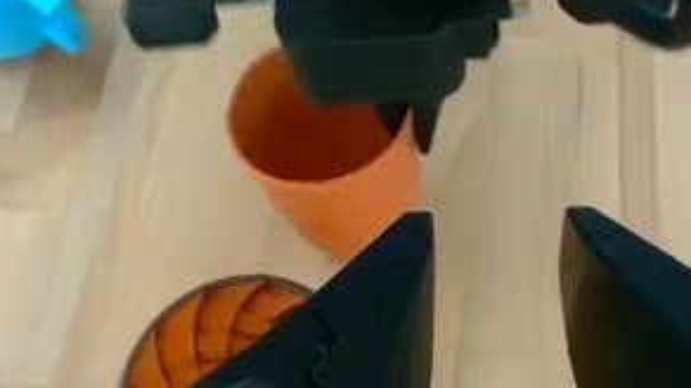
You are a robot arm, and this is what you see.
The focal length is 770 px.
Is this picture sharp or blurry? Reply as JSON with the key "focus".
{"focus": "blurry"}

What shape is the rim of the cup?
The rim of the cup is round.

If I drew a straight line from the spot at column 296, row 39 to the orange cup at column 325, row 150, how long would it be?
Roughly 16.4 cm.

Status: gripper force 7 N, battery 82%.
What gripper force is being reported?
7 N

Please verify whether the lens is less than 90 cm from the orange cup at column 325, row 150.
Yes.

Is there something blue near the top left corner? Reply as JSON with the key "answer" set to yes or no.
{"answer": "yes"}

